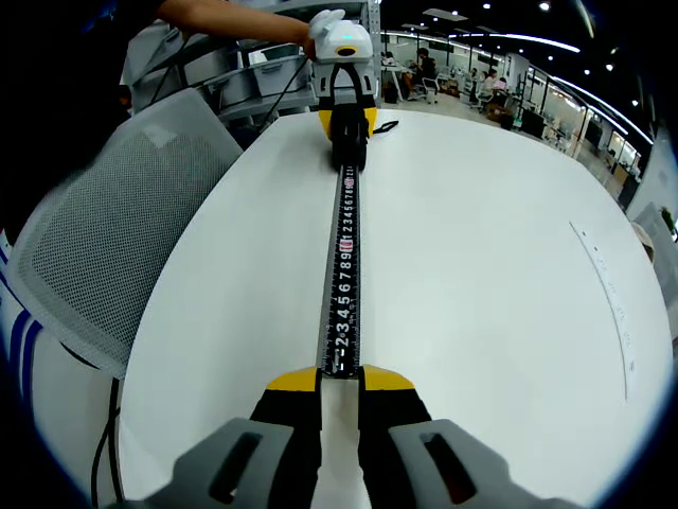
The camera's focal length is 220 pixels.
**Question:** From this vantage point, how far off is the spot at pixel (249, 200)?
**Answer:** Roughly 0.259 m.

**Question:** How far from the camera would you say the spot at pixel (281, 142) is?
**Answer:** The spot at pixel (281, 142) sits about 0.377 m away.

**Question:** What's the distance from my viewpoint to the blade at (341, 264)?
**Answer:** About 0.178 m from the camera.

**Question:** Estimate the depth separation of the spot at pixel (181, 247) relative to the spot at pixel (497, 285).
**Answer:** Depth difference is 0.051 m.

**Question:** Tell me the distance from the viewpoint to the spot at pixel (209, 191).
**Answer:** That's 0.329 m.

**Question:** What distance is the spot at pixel (230, 328) from the camera at?
**Answer:** About 0.158 m.

**Question:** distance camera the spot at pixel (509, 185)
**Answer:** Somewhere near 0.268 m.

